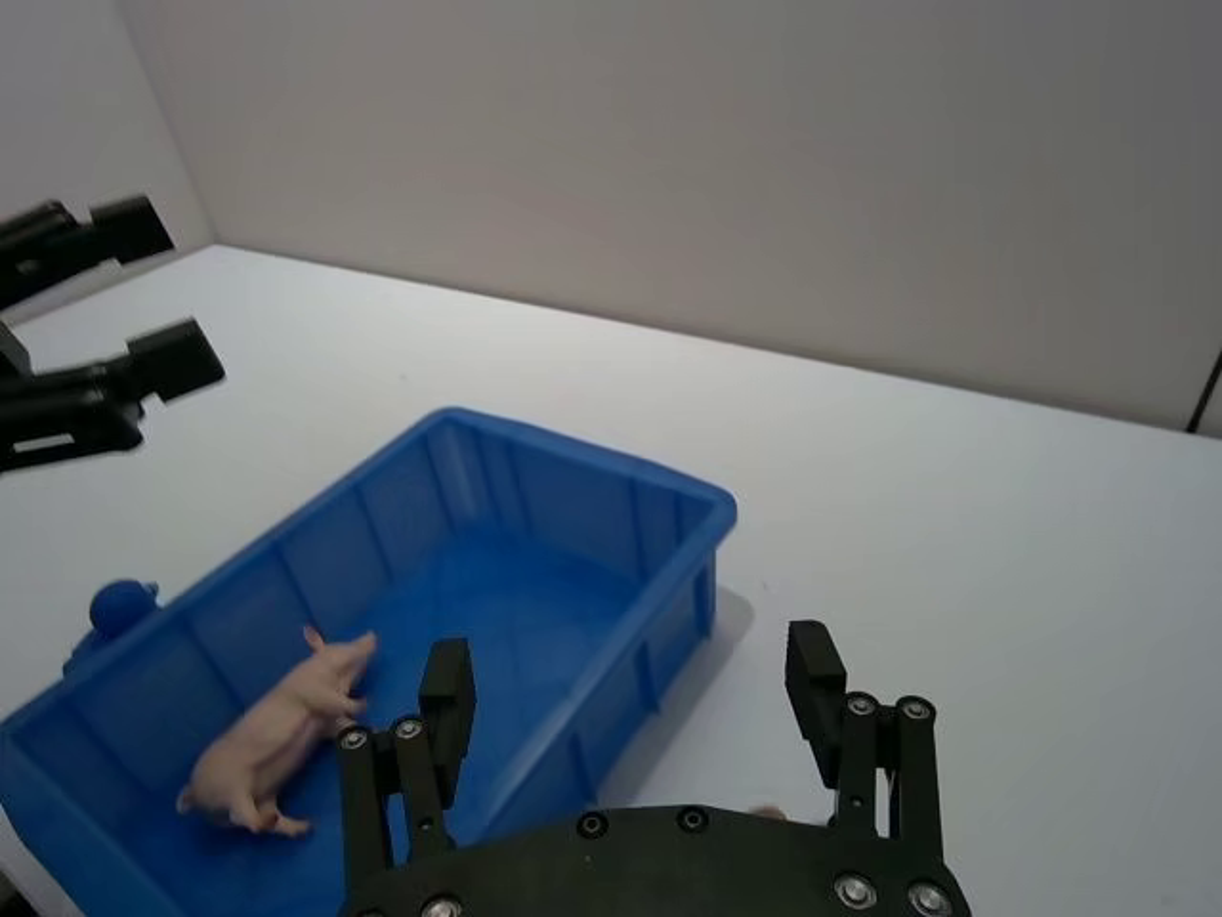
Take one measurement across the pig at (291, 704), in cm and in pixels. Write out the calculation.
Physical size ≈ 8.5 cm
Endpoints: (238, 826), (321, 637)
Apparent size = sqrt((321 - 238)^2 + (826 - 637)^2) = 206 px
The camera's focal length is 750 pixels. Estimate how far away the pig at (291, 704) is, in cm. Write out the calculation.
Depth = focal length * physical size / apparent size = 750 * 8.5 / 206 = 30.9 cm
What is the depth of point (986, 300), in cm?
45.9
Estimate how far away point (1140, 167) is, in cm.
37.9
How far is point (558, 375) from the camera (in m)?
0.557
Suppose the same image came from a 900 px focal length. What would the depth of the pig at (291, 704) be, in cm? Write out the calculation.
Depth = focal length * physical size / apparent size = 900 * 8.5 / 206 = 37.1 cm
